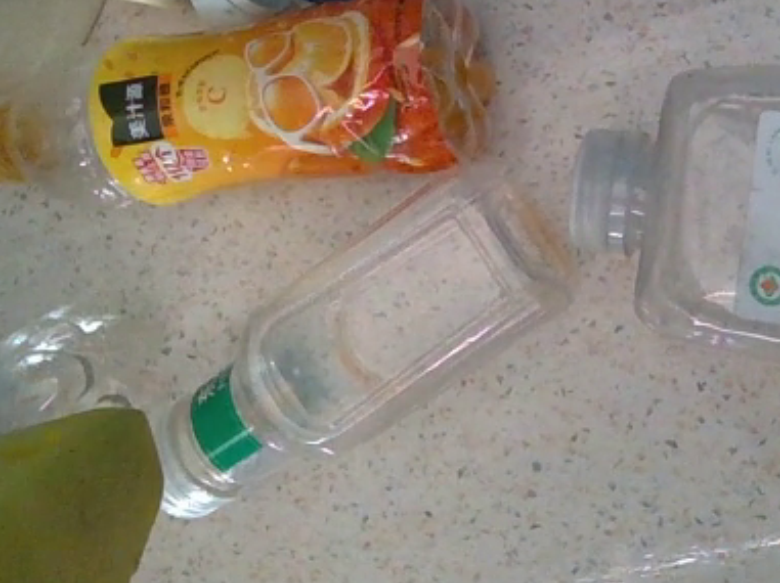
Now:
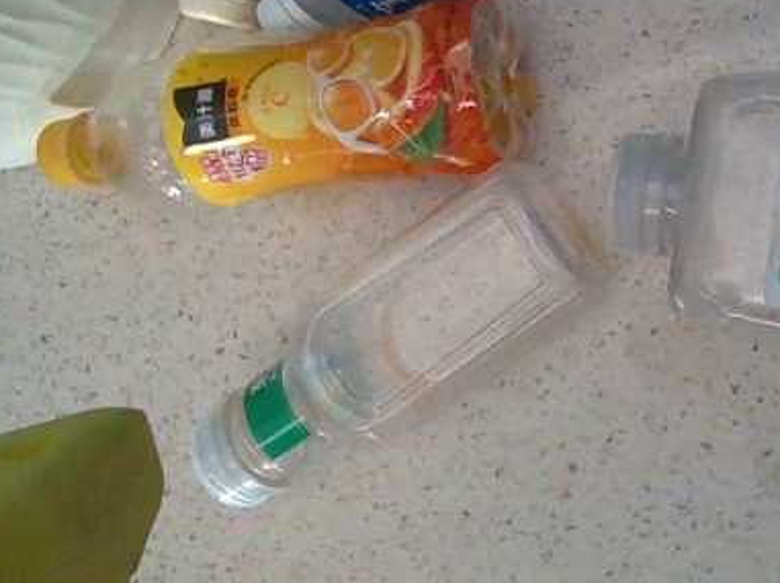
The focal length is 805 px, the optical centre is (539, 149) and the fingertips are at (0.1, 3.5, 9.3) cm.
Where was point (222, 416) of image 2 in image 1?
[168, 424]
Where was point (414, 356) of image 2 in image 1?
[371, 356]
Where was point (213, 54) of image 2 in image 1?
[143, 43]
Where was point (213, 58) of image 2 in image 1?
[143, 49]
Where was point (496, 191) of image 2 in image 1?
[453, 196]
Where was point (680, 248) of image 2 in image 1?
[647, 253]
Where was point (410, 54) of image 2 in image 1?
[357, 49]
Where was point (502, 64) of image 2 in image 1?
[457, 54]
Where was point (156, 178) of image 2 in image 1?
[85, 180]
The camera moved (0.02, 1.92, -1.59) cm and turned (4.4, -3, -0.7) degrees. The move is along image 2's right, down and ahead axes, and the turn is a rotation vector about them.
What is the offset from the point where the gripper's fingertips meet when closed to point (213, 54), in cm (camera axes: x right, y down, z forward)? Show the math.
Match in image 1: (143, 43)
Lens distortion: small
Corrected for the turn = (143, 43) rotated by (-4.4, 3, 0.7) degrees = (198, 103)
Parallax in y = 103 - 54 = 49 px
Pixels from centre = 103 - 149 = -46 px
Depth = (focal length * move down - pixels from centre * move ahead) / parallax = (805 * 1.92 - (-46) * (-1.59)) / 49 = (1545.6 - 73.14) / 49 = 1472.46 / 49 = 30.1 cm
Right of the camera = (x - centre x) * depth / focal length = (213 - 539) * 30.1 / 805 = -12.2 cm
Down from the camera = (y - centre y) * depth / focal length = (54 - 149) * 30.1 / 805 = -3.6 cm
From the fingertips = (right, down, depth) - fingertips = (-12.2, -3.6, 30.1) - (0.1, 3.5, 9.3) = (-12.3, -7.1, 20.8) cm
Would closing now pinch that exact spot? no
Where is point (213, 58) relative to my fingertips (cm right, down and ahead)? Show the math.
Match in image 1: (143, 49)
Lens distortion: small
Corrected for the turn = (143, 49) rotated by (-4.4, 3, 0.7) degrees = (197, 109)
Parallax in y = 109 - 58 = 51 px
Pixels from centre = 109 - 149 = -40 px
Depth = (focal length * move down - pixels from centre * move ahead) / parallax = (805 * 1.92 - (-40) * (-1.59)) / 51 = (1545.6 - 63.6) / 51 = 1482 / 51 = 29.1 cm
Right of the camera = (x - centre x) * depth / focal length = (213 - 539) * 29.1 / 805 = -11.8 cm
Down from the camera = (y - centre y) * depth / focal length = (58 - 149) * 29.1 / 805 = -3.3 cm
From the fingertips = (right, down, depth) - fingertips = (-11.8, -3.3, 29.1) - (0.1, 3.5, 9.3) = (-11.9, -6.8, 19.8) cm
Would closing now pinch that exact spot? no
